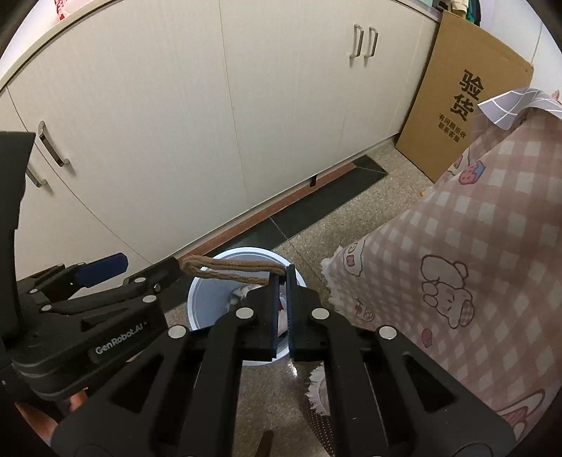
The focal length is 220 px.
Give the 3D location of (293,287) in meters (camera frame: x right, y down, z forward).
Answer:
(0.005, 0.034, 0.101)

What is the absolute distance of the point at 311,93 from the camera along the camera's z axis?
1.606 feet

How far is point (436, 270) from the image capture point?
0.460 feet

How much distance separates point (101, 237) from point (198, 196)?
292mm

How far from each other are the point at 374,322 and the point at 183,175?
498 mm

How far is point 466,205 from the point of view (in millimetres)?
107

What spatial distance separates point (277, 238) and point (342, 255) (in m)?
0.467

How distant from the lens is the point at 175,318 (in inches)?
23.81

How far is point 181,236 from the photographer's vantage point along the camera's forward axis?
612mm

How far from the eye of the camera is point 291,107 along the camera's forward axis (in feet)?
1.613

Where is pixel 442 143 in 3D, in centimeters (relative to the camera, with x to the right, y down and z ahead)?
(75.5, -34.7, 77.8)

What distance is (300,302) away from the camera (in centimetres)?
9.0

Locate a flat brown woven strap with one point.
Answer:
[228,265]

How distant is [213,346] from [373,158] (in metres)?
1.107

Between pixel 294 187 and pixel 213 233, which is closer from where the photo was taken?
pixel 213 233

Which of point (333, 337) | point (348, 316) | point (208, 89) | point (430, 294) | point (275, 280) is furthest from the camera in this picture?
point (348, 316)

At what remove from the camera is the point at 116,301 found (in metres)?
0.074

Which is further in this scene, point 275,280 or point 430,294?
point 430,294
